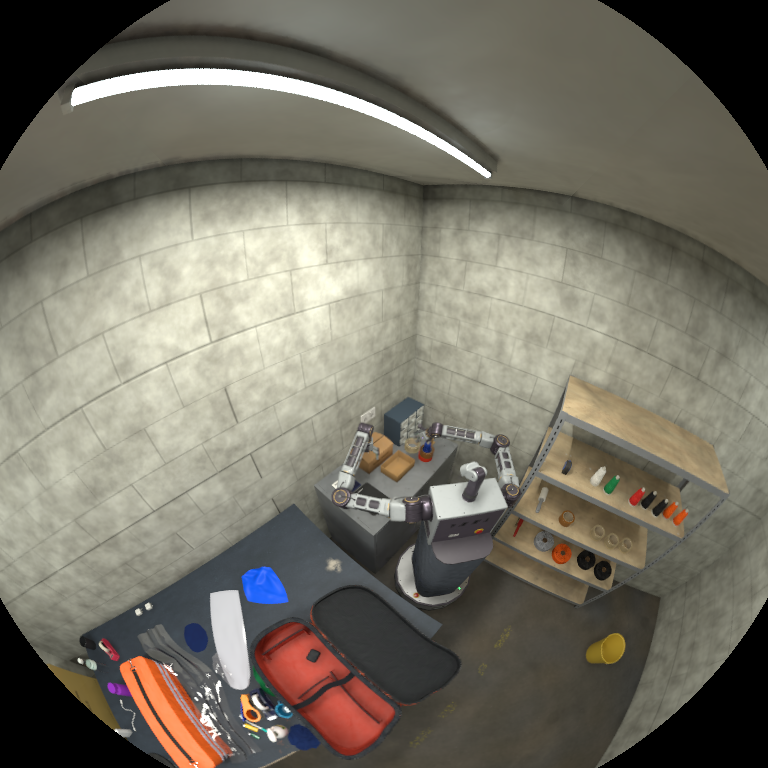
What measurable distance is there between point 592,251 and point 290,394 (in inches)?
68.60

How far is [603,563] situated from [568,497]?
0.744 metres

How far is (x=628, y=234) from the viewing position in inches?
30.00

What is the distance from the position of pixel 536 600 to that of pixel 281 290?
9.468ft

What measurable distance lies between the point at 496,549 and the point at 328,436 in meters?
1.783

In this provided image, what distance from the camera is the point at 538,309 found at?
1.301 m

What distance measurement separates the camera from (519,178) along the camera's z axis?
871mm

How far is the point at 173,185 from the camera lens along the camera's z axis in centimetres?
49.5

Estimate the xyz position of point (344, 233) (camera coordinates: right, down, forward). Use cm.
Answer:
(-19.2, -73.3, 113.9)

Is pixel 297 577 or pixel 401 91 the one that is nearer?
pixel 401 91

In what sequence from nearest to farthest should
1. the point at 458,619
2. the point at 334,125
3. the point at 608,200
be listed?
the point at 334,125, the point at 608,200, the point at 458,619

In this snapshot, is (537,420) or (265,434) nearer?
(265,434)

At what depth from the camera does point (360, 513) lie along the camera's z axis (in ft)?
4.912

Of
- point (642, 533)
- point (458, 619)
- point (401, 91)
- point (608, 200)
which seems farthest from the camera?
point (458, 619)

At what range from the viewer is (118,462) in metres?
0.634

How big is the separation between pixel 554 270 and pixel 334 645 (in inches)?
82.98

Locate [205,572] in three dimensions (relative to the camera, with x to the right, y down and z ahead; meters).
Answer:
(-1.044, 1.103, 1.019)

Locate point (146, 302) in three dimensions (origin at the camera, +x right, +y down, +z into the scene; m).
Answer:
(-0.795, -0.273, 0.604)

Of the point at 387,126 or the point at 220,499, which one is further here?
the point at 220,499

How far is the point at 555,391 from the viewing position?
55.59 inches

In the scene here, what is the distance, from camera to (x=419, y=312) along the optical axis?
187.8 centimetres

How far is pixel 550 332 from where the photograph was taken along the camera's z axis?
1.304 meters

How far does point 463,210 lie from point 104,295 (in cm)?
179.2
